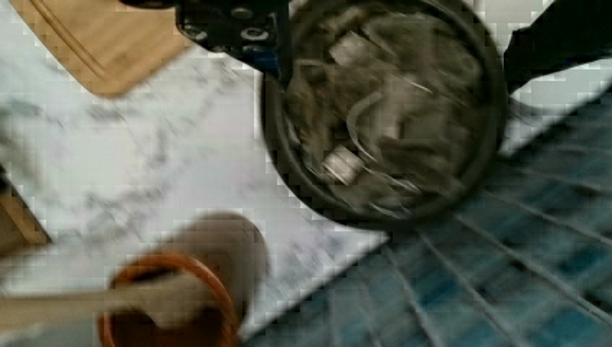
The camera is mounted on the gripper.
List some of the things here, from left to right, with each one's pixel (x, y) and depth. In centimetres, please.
- wooden cutting board: [19, 229], 41.3 cm
- wooden cutting board: [110, 46], 39.9 cm
- wooden spoon: [171, 301], 32.0 cm
- brown cup: [225, 252], 31.9 cm

